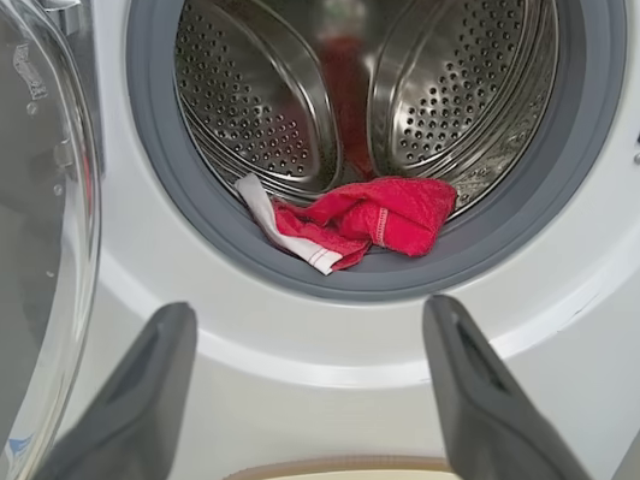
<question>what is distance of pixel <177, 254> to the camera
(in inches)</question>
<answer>16.9 in</answer>
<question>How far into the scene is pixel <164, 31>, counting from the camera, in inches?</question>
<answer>13.5 in</answer>
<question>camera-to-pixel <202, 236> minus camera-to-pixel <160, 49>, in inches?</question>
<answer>2.9 in</answer>
